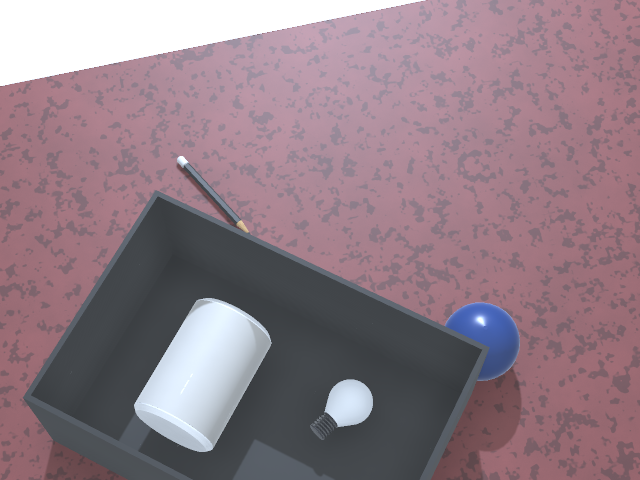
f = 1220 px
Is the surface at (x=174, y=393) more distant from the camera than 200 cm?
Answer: no
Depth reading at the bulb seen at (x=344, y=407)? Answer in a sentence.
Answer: The camera sees the bulb seen at (x=344, y=407) at a depth of 100.8 cm.
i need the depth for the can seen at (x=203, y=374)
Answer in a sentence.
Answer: The camera depth at the can seen at (x=203, y=374) is 97.9 cm.
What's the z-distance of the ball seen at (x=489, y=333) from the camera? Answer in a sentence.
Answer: The estimated depth of the ball seen at (x=489, y=333) from the camera is 100.6 cm.
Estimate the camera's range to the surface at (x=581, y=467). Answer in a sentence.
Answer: The surface at (x=581, y=467) sits 102.6 cm from the camera.
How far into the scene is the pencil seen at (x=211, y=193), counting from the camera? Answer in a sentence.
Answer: Measured from the camera, the pencil seen at (x=211, y=193) is 112.6 cm away.
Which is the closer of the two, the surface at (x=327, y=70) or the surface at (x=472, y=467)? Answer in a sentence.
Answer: Between the surface at (x=327, y=70) and the surface at (x=472, y=467), the one that comes first in depth is the surface at (x=472, y=467).
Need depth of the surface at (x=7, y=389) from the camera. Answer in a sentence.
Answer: The image puts the surface at (x=7, y=389) at a depth of 105.3 cm.
